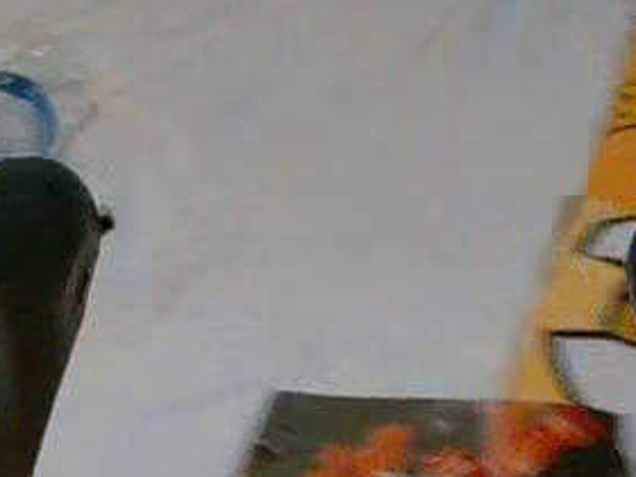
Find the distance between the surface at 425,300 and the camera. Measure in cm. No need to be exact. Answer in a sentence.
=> The z-distance from the camera to the surface at 425,300 is 46cm.
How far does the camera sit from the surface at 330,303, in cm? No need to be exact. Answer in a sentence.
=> Seen from the camera, the surface at 330,303 lies at a depth of 46cm.
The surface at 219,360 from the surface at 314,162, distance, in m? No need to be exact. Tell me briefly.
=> Straight-line distance, the surface at 219,360 to the surface at 314,162: 0.20m.
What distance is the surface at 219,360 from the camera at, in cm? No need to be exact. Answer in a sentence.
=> Along the camera's viewing axis, the surface at 219,360 is 42cm out.
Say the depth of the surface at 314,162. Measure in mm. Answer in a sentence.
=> The surface at 314,162 lies at roughly 585mm from the camera.
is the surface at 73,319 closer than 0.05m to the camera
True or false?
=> False
